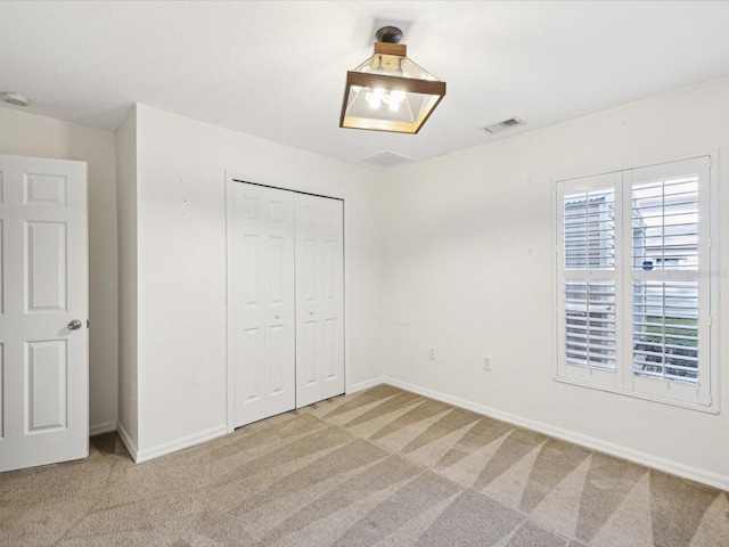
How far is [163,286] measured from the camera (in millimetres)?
2625

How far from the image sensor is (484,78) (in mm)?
2211

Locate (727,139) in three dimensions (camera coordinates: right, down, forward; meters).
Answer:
(2.20, -0.81, 2.18)

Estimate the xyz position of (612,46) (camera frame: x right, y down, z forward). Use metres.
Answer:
(1.30, -1.19, 1.89)

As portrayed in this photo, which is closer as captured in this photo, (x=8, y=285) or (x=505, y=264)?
(x=8, y=285)

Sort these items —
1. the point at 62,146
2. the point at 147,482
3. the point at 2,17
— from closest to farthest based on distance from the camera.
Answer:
1. the point at 2,17
2. the point at 147,482
3. the point at 62,146

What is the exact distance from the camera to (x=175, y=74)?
2164 millimetres

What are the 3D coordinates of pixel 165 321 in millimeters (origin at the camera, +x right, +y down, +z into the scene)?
(-1454, 354, 2635)

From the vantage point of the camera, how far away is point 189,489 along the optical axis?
218cm

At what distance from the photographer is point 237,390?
302 cm

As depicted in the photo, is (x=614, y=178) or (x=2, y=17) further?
(x=614, y=178)

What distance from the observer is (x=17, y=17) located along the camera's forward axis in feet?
5.46

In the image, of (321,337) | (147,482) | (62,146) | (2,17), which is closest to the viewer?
(2,17)

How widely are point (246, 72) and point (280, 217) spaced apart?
1.36 m

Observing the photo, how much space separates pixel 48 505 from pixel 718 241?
4.21 metres

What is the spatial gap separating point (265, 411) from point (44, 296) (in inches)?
72.8

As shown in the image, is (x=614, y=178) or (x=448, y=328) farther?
(x=448, y=328)

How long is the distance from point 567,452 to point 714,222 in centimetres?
179

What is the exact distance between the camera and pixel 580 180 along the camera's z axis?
2740 millimetres

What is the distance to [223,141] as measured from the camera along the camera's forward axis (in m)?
2.95

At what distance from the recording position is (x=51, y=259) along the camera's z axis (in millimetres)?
2486

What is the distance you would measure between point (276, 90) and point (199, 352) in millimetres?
1993

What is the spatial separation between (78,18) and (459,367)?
3.60 metres
